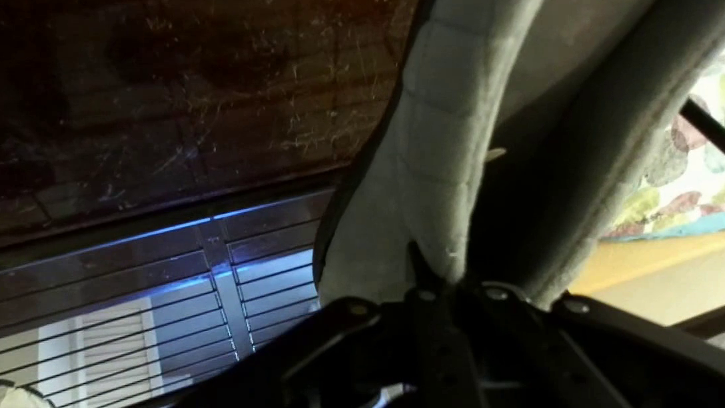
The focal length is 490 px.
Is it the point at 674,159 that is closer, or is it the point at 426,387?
the point at 426,387

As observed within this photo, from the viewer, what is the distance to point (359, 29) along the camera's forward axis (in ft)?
1.40

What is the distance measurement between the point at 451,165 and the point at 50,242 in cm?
26.4

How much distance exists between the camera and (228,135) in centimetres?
46.0

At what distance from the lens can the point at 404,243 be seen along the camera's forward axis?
164 mm

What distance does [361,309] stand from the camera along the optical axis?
11.8cm

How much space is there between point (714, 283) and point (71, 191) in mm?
1557

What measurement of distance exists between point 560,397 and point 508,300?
0.137 feet

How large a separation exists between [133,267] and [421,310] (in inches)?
10.74

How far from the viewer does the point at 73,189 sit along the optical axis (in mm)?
441

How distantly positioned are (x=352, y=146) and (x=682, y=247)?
1218 mm

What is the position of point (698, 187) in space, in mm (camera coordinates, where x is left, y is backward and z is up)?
(-791, -1182, 40)

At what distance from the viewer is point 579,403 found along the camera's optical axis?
81 millimetres

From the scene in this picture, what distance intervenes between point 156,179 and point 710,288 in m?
1.48

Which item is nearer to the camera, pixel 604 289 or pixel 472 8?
pixel 472 8

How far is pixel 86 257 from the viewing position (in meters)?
0.30

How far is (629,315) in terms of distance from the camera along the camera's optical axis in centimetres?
11.9

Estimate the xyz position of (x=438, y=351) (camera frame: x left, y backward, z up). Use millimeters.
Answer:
(-15, -96, -29)

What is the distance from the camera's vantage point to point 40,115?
0.38 meters

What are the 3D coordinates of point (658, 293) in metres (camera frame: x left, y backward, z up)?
(-0.795, -1.335, -0.242)

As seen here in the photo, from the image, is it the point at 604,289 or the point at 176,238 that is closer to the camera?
the point at 176,238

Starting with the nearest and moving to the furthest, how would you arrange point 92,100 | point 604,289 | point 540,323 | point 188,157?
point 540,323 < point 92,100 < point 188,157 < point 604,289

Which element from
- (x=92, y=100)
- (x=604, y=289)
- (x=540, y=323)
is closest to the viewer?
(x=540, y=323)
